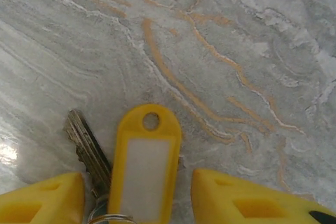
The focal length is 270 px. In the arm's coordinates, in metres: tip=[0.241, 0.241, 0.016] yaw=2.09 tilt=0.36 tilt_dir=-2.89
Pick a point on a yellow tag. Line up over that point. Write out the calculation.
Yellow tag: at (145, 173)
Spot straight below the gripper: (138, 184)
Error right in the image ~ 0.003 m
Error up in the image ~ 0.003 m
Image right, in the arm's axes = (cos(yaw), sin(yaw)) = (cos(2.09), sin(2.09)) = (-0.496, 0.868)
Image up, in the arm's axes = (-sin(yaw), cos(yaw)) = (-0.868, -0.496)
Move = error right * image right + error up * image up = 0.003 * (-0.496, 0.868) + 0.003 * (-0.868, -0.496) = (-0.004, 0.001) m
Goal = tip + move = (0.241, 0.241) + (-0.004, 0.001) = (0.237, 0.242) m
Distance to move = sqrt((-0.004)**2 + 0.001**2) = 0.004 m
Lined up before the move (within 0.02 m)? 0.004 < 0.02, so yes
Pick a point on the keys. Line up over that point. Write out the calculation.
Keys: at (88, 149)
Spot straight below the gripper: (138, 184)
Error right in the image ~ -0.016 m
Error up in the image ~ 0.013 m
Image right, in the arm's axes = (cos(yaw), sin(yaw)) = (cos(2.09), sin(2.09)) = (-0.496, 0.868)
Image up, in the arm's axes = (-sin(yaw), cos(yaw)) = (-0.868, -0.496)
Move = error right * image right + error up * image up = -0.016 * (-0.496, 0.868) + 0.013 * (-0.868, -0.496) = (-0.003, -0.020) m
Goal = tip + move = (0.241, 0.241) + (-0.003, -0.020) = (0.238, 0.221) m
Distance to move = sqrt((-0.003)**2 + (-0.020)**2) = 0.02022 m
Lined up before the move (within 0.02 m)? 0.02022 >= 0.02, so no
